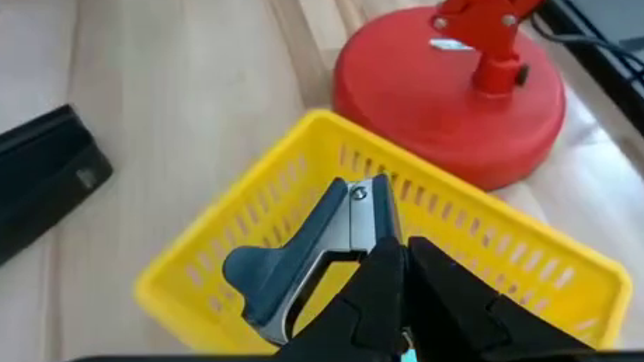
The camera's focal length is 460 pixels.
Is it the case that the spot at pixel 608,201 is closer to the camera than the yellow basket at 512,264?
no

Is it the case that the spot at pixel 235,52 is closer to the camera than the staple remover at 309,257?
no

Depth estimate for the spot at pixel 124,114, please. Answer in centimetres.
29.6 centimetres

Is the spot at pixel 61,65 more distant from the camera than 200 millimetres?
yes

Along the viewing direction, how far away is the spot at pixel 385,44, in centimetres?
29.4 centimetres

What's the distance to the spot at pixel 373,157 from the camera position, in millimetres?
211 millimetres

